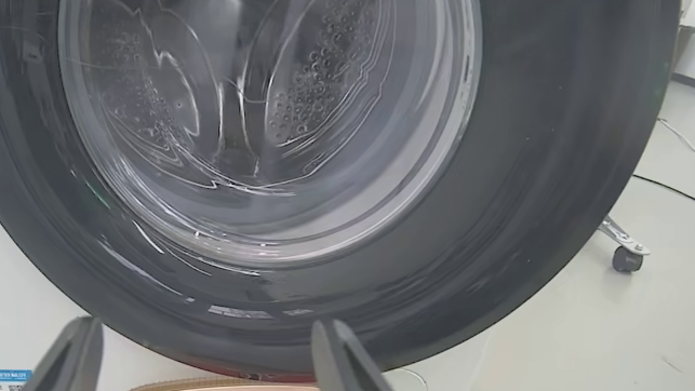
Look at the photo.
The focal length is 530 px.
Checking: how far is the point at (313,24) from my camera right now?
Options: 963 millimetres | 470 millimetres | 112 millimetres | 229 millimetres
470 millimetres
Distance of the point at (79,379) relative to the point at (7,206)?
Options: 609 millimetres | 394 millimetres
394 millimetres
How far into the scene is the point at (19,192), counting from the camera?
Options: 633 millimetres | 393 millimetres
393 millimetres
